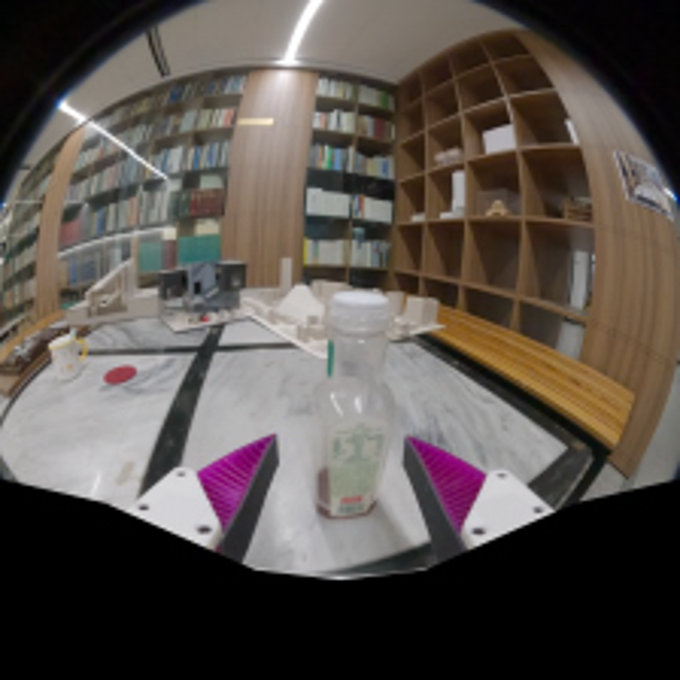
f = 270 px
the spot at (195, 456) camera distance:
270 mm
depth of the spot at (204, 317):
818 mm
the spot at (456, 332) depth estimate:
1169 mm
distance camera to the spot at (207, 462):
266 mm
the spot at (362, 277) depth value:
2957 mm
distance camera to the spot at (180, 393):
405 mm
real distance the spot at (180, 393) to the spot at (195, 456):
179 mm
